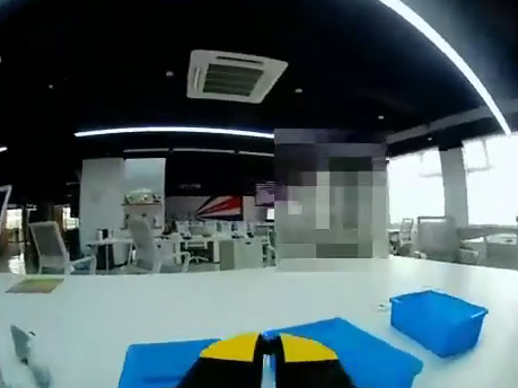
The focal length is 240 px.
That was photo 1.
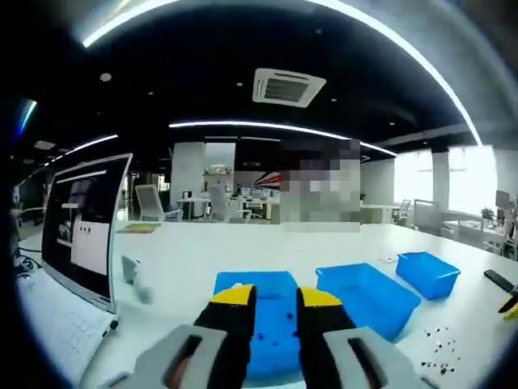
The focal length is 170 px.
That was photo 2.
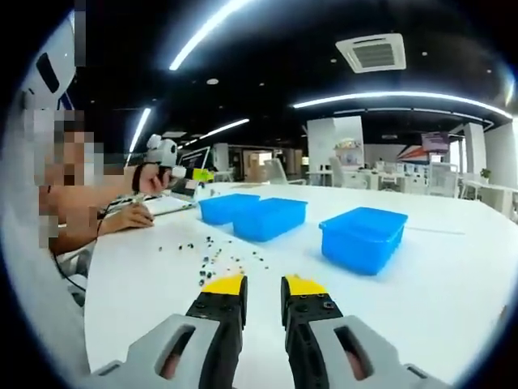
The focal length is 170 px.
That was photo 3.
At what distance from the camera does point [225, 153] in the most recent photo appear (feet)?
15.4 ft
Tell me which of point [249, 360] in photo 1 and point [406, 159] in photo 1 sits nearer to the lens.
point [249, 360] in photo 1
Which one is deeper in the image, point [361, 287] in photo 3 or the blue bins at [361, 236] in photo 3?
the blue bins at [361, 236] in photo 3
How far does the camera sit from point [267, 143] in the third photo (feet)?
15.9 ft
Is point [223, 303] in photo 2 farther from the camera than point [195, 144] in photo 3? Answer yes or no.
no
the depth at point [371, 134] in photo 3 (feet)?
13.9 ft
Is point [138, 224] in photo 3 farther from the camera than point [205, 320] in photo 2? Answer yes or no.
yes
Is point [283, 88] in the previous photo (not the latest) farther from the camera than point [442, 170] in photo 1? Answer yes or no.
no
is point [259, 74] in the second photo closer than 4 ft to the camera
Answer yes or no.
no
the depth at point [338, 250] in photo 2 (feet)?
1.8 ft
